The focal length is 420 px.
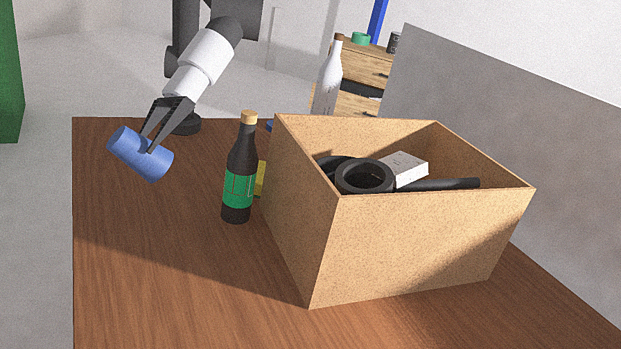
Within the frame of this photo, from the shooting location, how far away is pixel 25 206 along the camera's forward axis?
1.688m

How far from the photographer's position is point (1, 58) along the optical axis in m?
1.869

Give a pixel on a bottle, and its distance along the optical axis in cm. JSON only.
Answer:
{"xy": [240, 172], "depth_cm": 78.7}

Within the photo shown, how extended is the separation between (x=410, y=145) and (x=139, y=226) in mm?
613

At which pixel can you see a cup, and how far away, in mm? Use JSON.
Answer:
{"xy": [137, 155], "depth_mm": 671}

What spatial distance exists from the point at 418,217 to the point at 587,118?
0.537m

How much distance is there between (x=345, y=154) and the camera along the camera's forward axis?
0.927m

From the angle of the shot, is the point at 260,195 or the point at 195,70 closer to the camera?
the point at 195,70

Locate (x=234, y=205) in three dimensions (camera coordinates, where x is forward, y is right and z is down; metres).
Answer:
(0.822, -0.149, 0.060)

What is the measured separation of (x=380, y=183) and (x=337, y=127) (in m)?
0.147

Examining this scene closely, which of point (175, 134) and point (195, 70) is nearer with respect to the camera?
point (195, 70)

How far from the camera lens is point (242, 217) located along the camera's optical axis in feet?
2.766

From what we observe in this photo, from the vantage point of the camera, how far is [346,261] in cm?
66.0

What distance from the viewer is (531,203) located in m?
1.047

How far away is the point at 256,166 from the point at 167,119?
19.3cm

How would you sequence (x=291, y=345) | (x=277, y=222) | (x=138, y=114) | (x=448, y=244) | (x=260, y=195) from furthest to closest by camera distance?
(x=138, y=114) → (x=260, y=195) → (x=277, y=222) → (x=448, y=244) → (x=291, y=345)

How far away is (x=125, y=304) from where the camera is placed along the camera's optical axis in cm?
62.5

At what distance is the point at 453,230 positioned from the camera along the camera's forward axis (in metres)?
0.722

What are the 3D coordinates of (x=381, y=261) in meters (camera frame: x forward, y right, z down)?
(0.692, 0.117, 0.144)
